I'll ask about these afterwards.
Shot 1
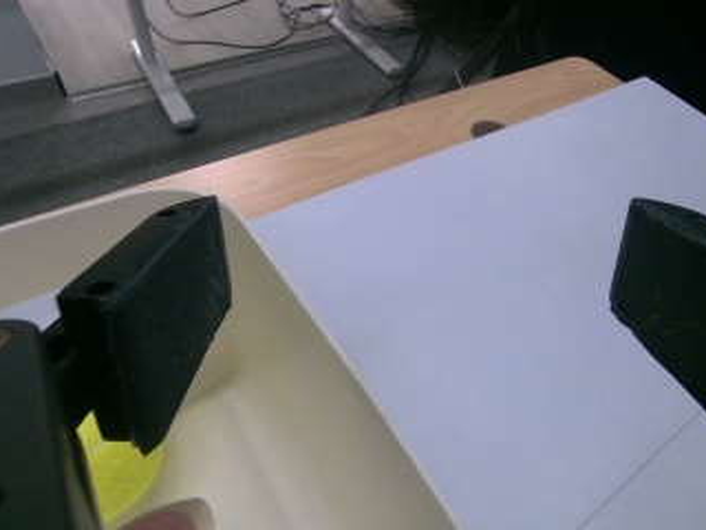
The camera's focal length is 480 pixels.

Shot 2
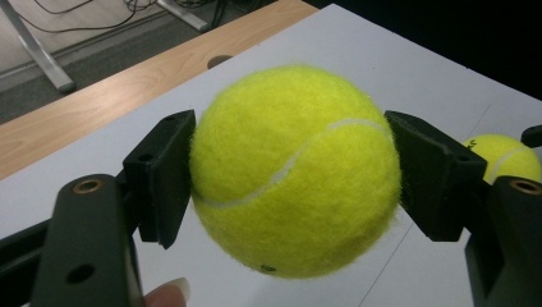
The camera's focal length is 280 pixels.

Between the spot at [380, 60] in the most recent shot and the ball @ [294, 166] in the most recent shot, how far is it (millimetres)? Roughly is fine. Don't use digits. Four hundred two millimetres
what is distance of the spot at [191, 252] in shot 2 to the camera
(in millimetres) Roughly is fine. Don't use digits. Two hundred twenty-six millimetres
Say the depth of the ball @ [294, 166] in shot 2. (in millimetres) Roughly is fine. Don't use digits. Seventy-one millimetres
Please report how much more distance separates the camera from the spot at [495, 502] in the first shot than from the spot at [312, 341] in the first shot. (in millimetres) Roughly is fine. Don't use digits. Ninety-one millimetres
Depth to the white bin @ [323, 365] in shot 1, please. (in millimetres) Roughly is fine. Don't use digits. One hundred seventy-two millimetres
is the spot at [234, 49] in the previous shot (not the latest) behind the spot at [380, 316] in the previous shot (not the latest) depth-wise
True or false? True
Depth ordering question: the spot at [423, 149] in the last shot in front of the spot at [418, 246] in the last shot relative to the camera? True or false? True
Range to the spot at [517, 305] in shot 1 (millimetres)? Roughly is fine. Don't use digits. Three hundred fifty millimetres
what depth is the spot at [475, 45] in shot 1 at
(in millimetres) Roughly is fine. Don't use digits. One thousand nine hundred seven millimetres
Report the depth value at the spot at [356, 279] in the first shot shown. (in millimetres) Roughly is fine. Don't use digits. Three hundred fifty-seven millimetres
